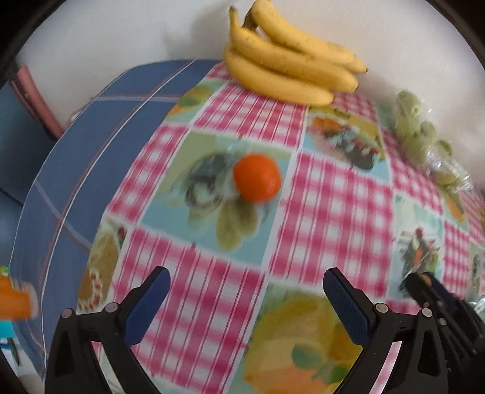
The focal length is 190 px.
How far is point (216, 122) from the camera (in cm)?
19.5
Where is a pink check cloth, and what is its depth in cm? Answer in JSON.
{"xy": [336, 214], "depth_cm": 15.6}
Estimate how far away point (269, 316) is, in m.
0.126
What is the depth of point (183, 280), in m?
0.134
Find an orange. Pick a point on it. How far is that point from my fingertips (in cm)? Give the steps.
Where the fingertips would meet: at (245, 261), depth: about 13.1 cm
Orange: at (256, 174), depth: about 12.9 cm
Ahead = object depth - fingertip depth = 12.9 - 13.1 = -0.2 cm
Right of the fingertips: about 0.8 cm
Down from the fingertips: about -6.2 cm
Total distance = sqrt(ahead^2 + right^2 + down^2) = sqrt((-0.2)^2 + 0.8^2 + (-6.2)^2) = 6.3 cm
